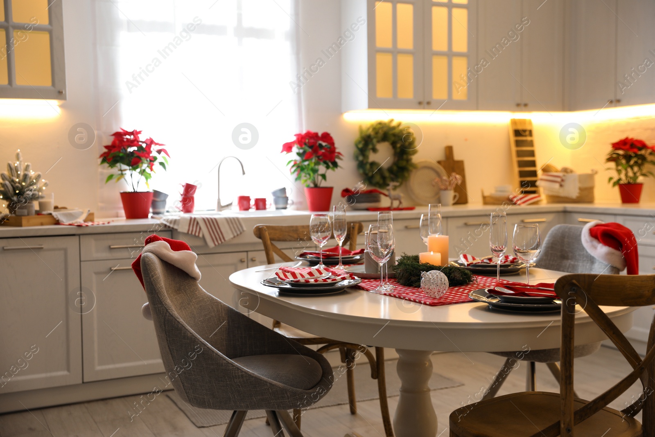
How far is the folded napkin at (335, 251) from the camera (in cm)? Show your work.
Opposite edges: (301, 252), (364, 249)
Real span: about 24.4 cm
Span in the image = sqrt((364 - 301)^2 + (252 - 249)^2) = 63 px
Focal length: about 580 px
Distance = focal length * real span / span in the image = 580 * 24.4 / 63 = 224.6 cm
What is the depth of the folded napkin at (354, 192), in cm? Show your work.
Opposite edges: (341, 194), (386, 193)
Real span: about 29.6 cm
Span in the image = sqrt((386 - 341)^2 + (194 - 193)^2) = 45 px
Distance = focal length * real span / span in the image = 580 * 29.6 / 45 = 381.5 cm
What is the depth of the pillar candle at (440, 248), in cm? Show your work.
Opposite edges: (441, 235), (441, 265)
Real span: about 10.0 cm
Span in the image = 265 - 235 = 30 px
Distance = focal length * real span / span in the image = 580 * 10.0 / 30 = 193.3 cm
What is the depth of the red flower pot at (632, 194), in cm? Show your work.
Opposite edges: (618, 185), (643, 185)
Real span: about 17.0 cm
Span in the image = 643 - 618 = 25 px
Distance = focal length * real span / span in the image = 580 * 17.0 / 25 = 394.4 cm
